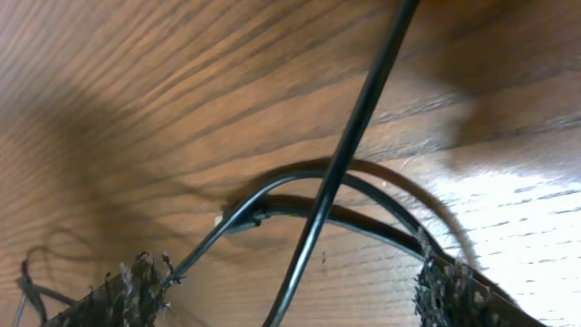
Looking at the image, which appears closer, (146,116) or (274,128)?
(274,128)

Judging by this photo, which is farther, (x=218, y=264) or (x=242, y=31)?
(x=218, y=264)

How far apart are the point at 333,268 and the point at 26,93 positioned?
22.5cm

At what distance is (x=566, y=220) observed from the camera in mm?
108

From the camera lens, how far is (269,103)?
0.465 ft

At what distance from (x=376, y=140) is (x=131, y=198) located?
0.521 feet

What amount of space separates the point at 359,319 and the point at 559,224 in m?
0.090

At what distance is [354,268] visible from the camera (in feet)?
0.504

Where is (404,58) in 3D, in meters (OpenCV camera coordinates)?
(0.035, -0.033, 0.112)

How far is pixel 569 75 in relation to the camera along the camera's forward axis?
94mm

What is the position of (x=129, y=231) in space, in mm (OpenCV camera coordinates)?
(-106, 44, 232)

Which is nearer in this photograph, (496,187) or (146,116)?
(496,187)

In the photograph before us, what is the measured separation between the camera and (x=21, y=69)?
22.1 centimetres

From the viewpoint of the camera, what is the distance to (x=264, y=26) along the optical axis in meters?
0.130

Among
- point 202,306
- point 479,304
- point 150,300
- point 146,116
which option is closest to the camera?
point 479,304

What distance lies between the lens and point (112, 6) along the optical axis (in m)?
0.162

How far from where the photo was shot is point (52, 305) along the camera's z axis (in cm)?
37.1

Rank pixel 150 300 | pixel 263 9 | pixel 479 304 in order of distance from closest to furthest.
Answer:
1. pixel 479 304
2. pixel 150 300
3. pixel 263 9

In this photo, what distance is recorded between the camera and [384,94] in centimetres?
11.9

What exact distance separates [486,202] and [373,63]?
0.058 meters

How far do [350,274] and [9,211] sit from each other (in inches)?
13.23

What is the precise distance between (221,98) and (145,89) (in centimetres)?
4.6

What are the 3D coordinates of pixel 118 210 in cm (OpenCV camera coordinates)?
(-11.2, 3.0, 22.9)
